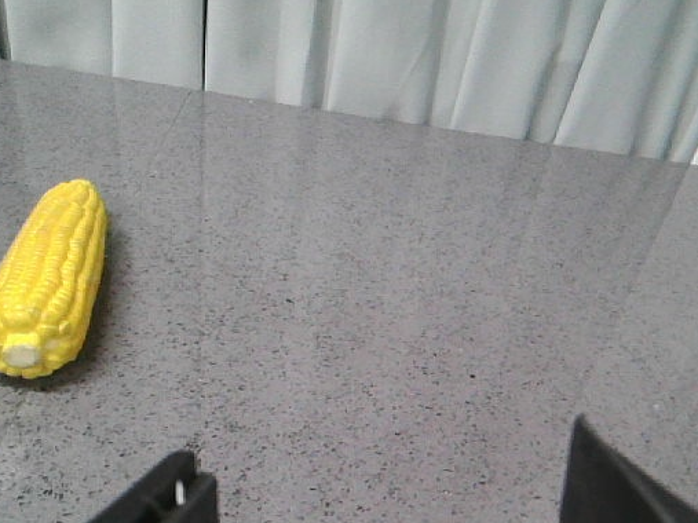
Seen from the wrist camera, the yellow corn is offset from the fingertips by 16.3 cm left.
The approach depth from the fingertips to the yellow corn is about 20.0 cm.
